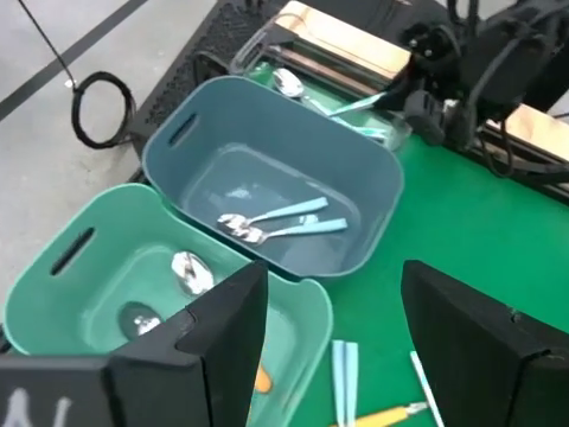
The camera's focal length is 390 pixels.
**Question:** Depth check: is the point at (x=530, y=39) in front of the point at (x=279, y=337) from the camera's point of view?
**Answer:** yes

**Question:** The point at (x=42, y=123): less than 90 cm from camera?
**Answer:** no

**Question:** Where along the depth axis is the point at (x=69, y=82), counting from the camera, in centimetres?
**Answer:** 165.2

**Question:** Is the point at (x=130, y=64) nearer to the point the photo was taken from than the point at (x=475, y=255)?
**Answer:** no

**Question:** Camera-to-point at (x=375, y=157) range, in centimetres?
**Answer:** 47.0

